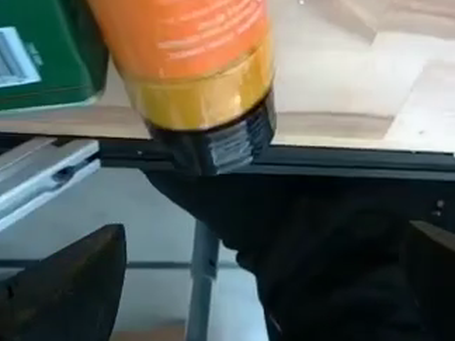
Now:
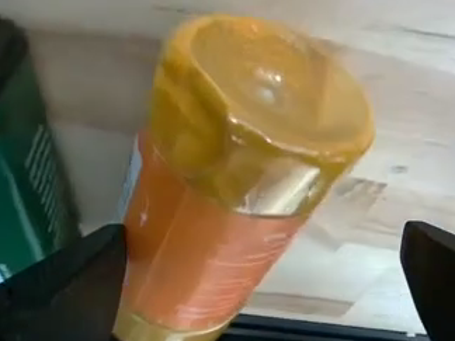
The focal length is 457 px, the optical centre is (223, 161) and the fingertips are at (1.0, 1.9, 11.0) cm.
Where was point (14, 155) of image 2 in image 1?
out of view
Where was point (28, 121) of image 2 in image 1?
out of view
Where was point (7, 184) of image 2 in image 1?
out of view
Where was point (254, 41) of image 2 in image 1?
out of view
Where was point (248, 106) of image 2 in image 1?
out of view
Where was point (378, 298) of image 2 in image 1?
[421, 108]
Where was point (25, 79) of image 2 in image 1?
out of view
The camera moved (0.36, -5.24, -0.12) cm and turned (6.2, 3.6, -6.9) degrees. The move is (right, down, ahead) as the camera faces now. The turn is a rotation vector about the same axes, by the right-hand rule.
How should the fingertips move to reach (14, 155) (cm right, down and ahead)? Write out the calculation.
In image 1: out of view, so can't triangulate
Estimated depth ≈ 10.1 cm
Right of the camera = (x − centre x) × depth / focal length = (14 − 223) × 10.1 / 457 = -4.6 cm
Down from the camera = (y − centre y) × depth / focal length = (155 − 161) × 10.1 / 457 = -0.1 cm
From the fingertips = (right, down, depth) − fingertips = (-4.6, -0.1, 10.1) − (1.0, 1.9, 11.0) = (-5.6, -2.0, -0.9) cm
Would closing now pinch that exact spot? no
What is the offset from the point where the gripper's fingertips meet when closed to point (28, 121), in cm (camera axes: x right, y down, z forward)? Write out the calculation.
In image 1: out of view, so can't triangulate
Estimated depth ≈ 10.9 cm
Right of the camera = (x − centre x) × depth / focal length = (28 − 223) × 10.9 / 457 = -4.7 cm
Down from the camera = (y − centre y) × depth / focal length = (121 − 161) × 10.9 / 457 = -1.0 cm
From the fingertips = (right, down, depth) − fingertips = (-4.7, -1.0, 10.9) − (1.0, 1.9, 11.0) = (-5.7, -2.9, -0.1) cm
Would closing now pinch that exact spot? no
